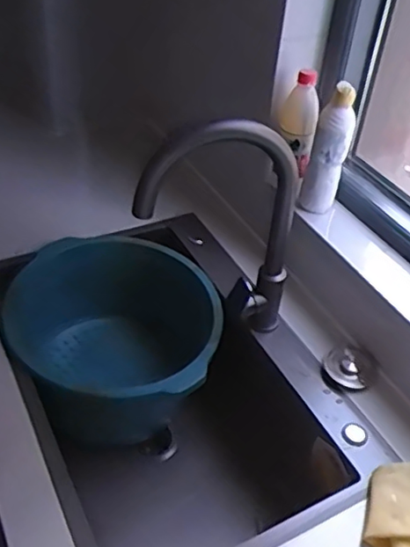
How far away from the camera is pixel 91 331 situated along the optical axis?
119.0 centimetres

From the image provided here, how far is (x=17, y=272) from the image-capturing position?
1.075 meters

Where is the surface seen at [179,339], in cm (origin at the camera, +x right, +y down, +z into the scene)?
(-5.4, 13.8, 123.9)

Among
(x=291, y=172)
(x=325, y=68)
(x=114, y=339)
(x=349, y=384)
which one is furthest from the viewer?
(x=114, y=339)

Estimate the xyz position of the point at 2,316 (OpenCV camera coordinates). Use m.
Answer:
(-0.359, 0.075, 1.062)

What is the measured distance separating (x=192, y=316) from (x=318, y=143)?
0.449m

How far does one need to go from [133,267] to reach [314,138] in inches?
17.07

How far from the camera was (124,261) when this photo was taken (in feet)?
3.856

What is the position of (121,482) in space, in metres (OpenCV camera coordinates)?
(-0.150, 0.377, 1.086)

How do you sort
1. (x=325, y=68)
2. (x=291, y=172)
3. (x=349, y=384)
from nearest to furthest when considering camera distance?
(x=291, y=172) < (x=349, y=384) < (x=325, y=68)

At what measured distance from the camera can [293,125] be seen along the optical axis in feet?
3.376

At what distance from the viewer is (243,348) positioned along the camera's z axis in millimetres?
1066

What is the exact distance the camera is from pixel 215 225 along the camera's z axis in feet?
4.075

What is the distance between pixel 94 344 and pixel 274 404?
0.373 m

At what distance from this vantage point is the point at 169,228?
4.026ft

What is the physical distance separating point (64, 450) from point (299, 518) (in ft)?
1.534

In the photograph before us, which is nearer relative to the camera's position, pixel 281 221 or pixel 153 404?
pixel 281 221

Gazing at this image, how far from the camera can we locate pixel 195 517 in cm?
108.2

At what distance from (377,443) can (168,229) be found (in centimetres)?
58.9

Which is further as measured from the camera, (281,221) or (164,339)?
(164,339)

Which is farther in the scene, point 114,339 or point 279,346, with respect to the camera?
point 114,339

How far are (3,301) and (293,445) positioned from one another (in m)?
0.579

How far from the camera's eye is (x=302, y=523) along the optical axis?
77.8cm
